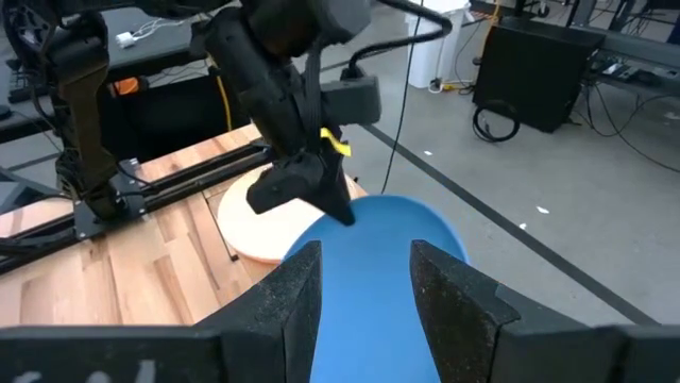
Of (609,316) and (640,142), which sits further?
(640,142)

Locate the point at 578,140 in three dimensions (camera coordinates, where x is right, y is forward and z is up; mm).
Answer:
(1658, 2348, 350)

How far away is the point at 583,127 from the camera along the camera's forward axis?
2.47m

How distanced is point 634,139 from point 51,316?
311.0 cm

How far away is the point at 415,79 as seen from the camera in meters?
2.87

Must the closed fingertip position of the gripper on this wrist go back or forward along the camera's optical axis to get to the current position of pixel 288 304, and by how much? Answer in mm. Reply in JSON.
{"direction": "back", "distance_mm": 44}

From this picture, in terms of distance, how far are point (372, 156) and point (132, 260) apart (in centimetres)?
181.6

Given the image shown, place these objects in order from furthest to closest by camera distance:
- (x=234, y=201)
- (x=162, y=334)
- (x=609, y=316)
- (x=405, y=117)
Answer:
1. (x=405, y=117)
2. (x=609, y=316)
3. (x=234, y=201)
4. (x=162, y=334)

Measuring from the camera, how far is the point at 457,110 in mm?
2683

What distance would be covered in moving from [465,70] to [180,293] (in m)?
3.03

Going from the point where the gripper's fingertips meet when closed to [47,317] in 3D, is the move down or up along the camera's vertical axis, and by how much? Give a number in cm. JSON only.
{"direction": "down", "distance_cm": 18.1}

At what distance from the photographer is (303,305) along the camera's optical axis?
7.3 centimetres

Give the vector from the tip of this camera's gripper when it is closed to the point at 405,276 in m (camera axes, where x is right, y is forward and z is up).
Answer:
(0.056, 0.228, -0.064)

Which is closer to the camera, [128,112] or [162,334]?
[162,334]

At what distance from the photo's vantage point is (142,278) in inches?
23.29

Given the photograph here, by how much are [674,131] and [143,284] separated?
3275 millimetres

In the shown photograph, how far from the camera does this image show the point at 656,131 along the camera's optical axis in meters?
2.39

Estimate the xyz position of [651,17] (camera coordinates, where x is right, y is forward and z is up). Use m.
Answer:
(2.393, 2.606, 1.323)

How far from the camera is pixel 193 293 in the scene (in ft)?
1.86

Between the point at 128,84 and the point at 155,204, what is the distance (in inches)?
29.20

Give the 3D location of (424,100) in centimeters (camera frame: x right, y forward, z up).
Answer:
(71.2, 280.8, 74.3)

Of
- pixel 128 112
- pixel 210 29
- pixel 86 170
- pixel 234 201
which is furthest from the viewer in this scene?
pixel 128 112

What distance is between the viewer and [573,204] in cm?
192.8

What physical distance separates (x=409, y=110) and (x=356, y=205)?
2.50 meters

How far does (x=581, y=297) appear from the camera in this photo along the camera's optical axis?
1.52 meters

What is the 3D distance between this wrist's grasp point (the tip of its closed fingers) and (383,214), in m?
0.25

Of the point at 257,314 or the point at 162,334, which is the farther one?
the point at 257,314
